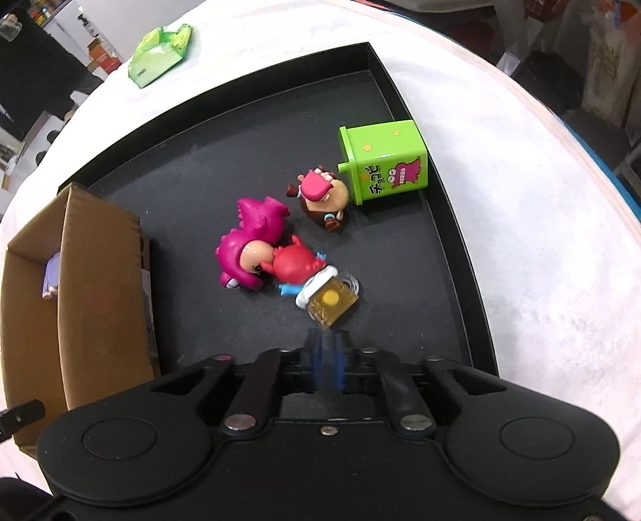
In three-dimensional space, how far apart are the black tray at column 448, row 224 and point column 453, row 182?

1.9 inches

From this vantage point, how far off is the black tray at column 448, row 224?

7.1 inches

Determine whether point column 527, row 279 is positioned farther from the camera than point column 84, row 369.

yes

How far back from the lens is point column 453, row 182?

8.2 inches

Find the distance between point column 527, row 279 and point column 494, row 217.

2.1 inches

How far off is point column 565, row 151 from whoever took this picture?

7.5 inches

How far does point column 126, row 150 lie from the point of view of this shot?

10.5 inches

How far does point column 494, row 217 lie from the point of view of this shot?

7.7 inches

